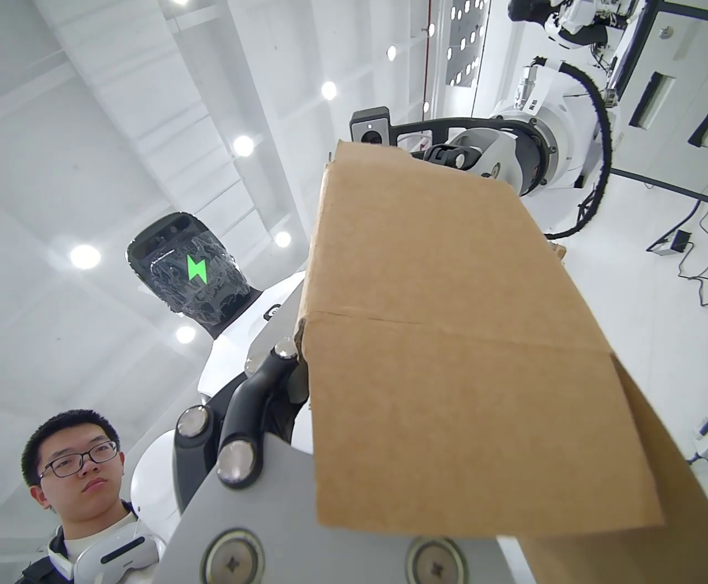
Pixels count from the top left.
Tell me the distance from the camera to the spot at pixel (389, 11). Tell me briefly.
4.4 metres.
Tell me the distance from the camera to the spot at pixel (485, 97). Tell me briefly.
5.5 metres.
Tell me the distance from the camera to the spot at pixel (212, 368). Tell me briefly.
0.4 metres.
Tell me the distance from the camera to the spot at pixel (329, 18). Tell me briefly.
3.7 metres.
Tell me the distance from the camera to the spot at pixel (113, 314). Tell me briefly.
3.2 metres.
